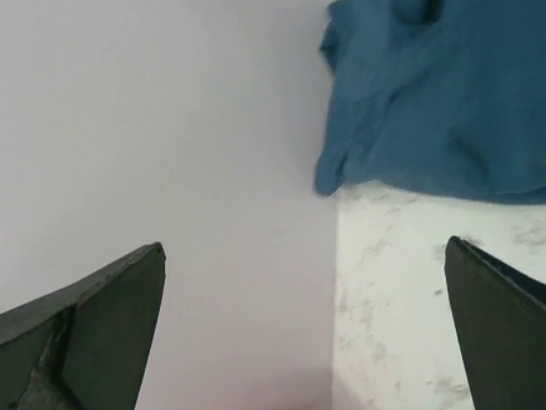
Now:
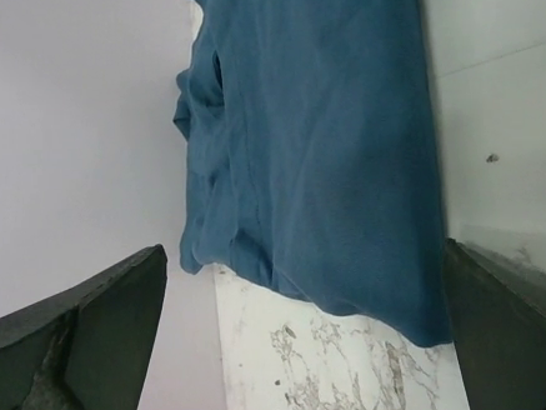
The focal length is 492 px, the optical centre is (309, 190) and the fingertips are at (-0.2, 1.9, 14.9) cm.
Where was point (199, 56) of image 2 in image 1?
out of view
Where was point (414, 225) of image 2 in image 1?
out of view
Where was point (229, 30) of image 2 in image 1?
out of view
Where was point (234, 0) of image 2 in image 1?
out of view
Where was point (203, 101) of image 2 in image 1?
[400, 19]
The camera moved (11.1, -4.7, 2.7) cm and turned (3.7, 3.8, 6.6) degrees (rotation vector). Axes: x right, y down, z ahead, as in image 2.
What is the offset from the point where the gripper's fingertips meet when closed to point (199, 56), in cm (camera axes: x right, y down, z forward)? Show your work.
In image 1: out of view, so can't triangulate
Depth by eye ≈ 35.3 cm
Right of the camera = (x - centre x) · depth / focal length = (199 - 309) · 35.3 / 492 = -7.9 cm
Down from the camera = (y - centre y) · depth / focal length = (56 - 190) · 35.3 / 492 = -9.6 cm
From the fingertips = (right, down, depth) - fingertips = (-7.9, -9.6, 35.3) - (-0.2, 1.9, 14.9) = (-7.7, -11.5, 20.4) cm
Between the fingers? no
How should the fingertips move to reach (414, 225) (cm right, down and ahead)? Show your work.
In image 1: out of view, so can't triangulate
Depth by eye ≈ 15.7 cm
Right of the camera = (x - centre x) · depth / focal length = (414 - 309) · 15.7 / 492 = 3.4 cm
Down from the camera = (y - centre y) · depth / focal length = (225 - 190) · 15.7 / 492 = 1.1 cm
From the fingertips = (right, down, depth) - fingertips = (3.4, 1.1, 15.7) - (-0.2, 1.9, 14.9) = (3.6, -0.8, 0.8) cm
Between the fingers? maybe
